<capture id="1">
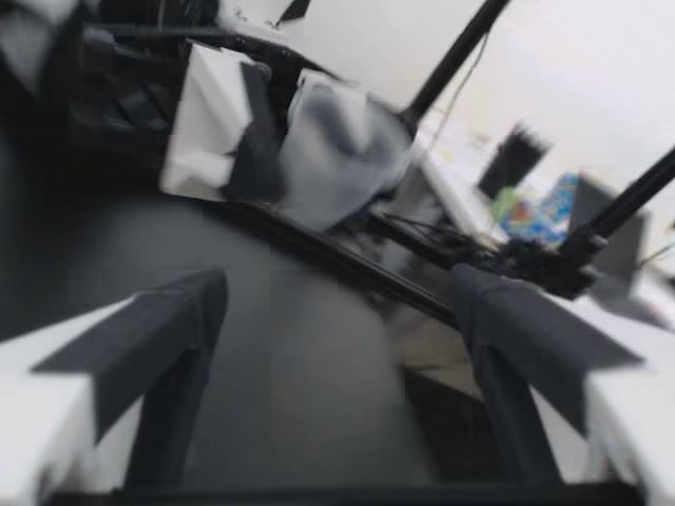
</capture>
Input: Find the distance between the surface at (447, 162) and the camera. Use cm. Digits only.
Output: 140.1
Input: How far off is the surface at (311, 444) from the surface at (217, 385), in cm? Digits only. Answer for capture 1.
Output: 7.1
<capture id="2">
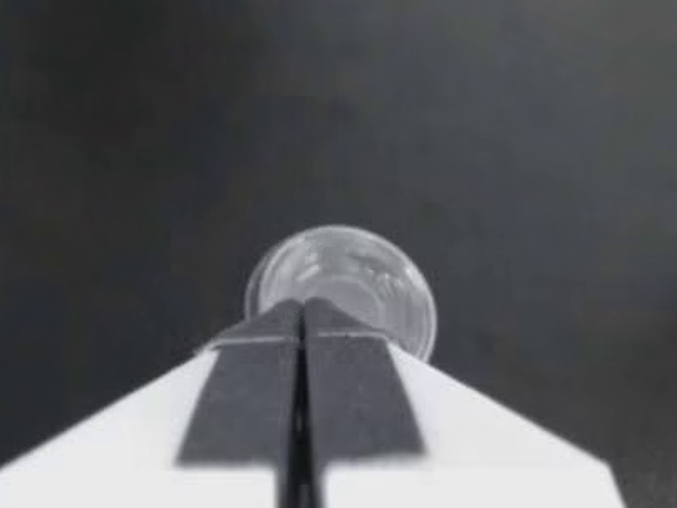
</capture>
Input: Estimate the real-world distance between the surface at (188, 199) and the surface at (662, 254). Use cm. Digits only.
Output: 14.3
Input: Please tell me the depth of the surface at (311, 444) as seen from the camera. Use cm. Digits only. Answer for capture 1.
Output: 43.2
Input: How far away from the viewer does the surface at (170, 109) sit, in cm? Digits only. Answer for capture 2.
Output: 28.9
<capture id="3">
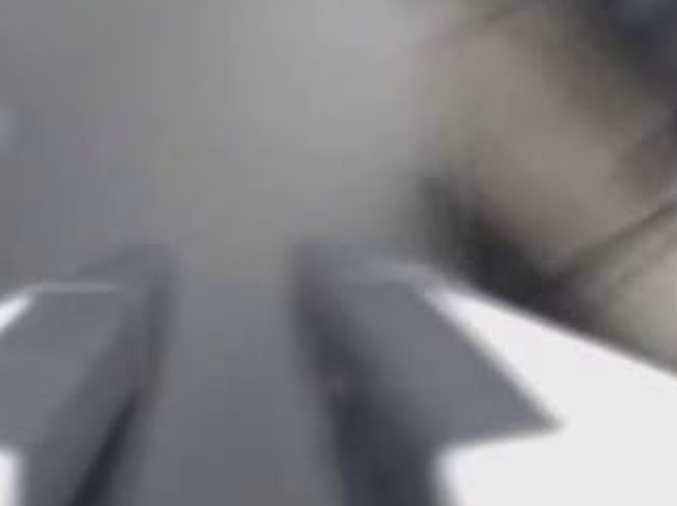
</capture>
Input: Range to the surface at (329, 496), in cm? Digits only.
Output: 40.8
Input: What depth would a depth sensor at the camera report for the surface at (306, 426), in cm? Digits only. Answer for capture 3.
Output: 41.5
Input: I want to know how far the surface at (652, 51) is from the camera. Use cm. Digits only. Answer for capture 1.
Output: 145.6
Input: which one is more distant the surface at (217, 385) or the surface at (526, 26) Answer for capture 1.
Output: surface at (526, 26)
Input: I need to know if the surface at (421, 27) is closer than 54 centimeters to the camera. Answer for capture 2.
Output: yep
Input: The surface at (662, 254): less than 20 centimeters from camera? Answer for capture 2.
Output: nope
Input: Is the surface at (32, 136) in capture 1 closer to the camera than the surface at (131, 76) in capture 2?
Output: nope
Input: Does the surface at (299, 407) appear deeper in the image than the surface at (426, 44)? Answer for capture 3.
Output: nope
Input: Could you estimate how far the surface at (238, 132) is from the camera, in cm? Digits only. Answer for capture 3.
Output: 46.3
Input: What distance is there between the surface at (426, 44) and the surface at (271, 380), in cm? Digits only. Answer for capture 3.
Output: 25.5
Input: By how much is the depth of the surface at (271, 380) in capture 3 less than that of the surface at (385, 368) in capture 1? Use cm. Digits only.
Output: 15.7
